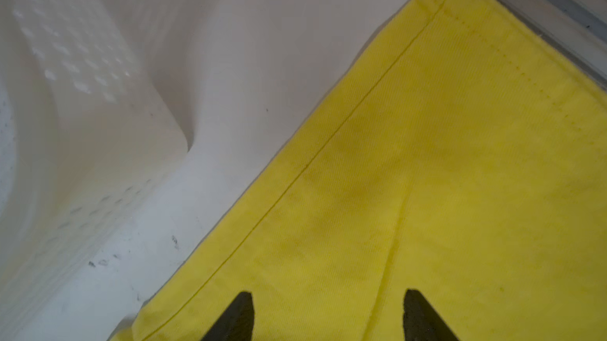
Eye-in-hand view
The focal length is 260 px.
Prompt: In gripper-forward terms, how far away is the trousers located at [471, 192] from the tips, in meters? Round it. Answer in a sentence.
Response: Looking down the gripper's axis, the fingertips are behind the trousers located at [471, 192] by 0.05 meters.

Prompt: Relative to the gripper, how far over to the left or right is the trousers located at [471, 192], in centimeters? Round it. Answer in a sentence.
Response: The TCP must translate sideways to align with the trousers located at [471, 192], by 8 centimeters right.

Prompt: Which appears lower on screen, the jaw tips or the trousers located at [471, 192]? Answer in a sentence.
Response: In the shot, the jaw tips appear lower than the trousers located at [471, 192].

